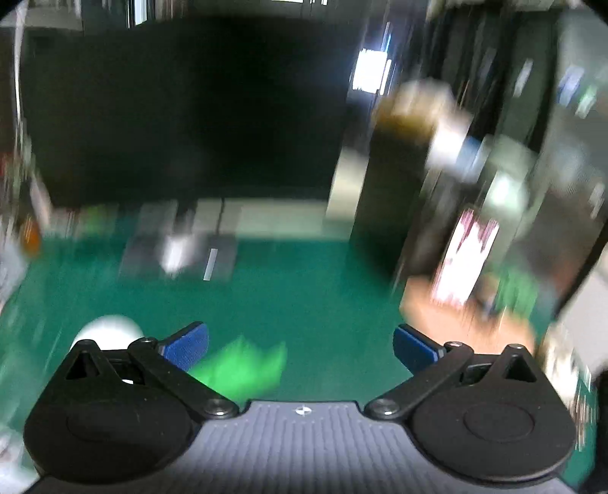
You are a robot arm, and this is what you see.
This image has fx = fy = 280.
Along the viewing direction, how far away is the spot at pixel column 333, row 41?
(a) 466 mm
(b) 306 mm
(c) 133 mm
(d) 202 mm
(b)
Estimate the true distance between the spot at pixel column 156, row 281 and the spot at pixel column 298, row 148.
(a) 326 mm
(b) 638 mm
(a)
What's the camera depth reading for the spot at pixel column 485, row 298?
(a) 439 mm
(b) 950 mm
(a)
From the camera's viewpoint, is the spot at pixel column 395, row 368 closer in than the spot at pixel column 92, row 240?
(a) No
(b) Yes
(b)
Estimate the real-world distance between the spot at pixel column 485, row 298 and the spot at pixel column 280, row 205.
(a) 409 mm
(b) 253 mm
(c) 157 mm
(a)
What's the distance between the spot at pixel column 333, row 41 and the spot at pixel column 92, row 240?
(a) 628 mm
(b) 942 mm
(a)
